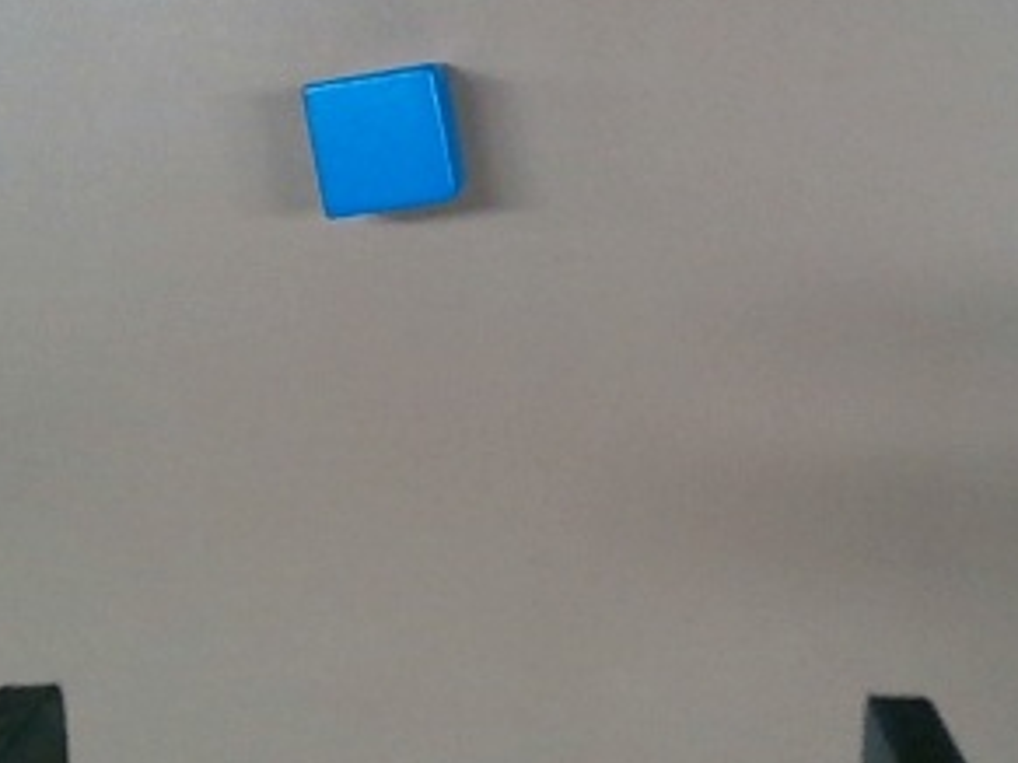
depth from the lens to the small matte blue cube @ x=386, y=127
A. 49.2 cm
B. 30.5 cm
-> A
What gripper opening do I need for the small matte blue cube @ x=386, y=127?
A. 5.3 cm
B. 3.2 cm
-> A
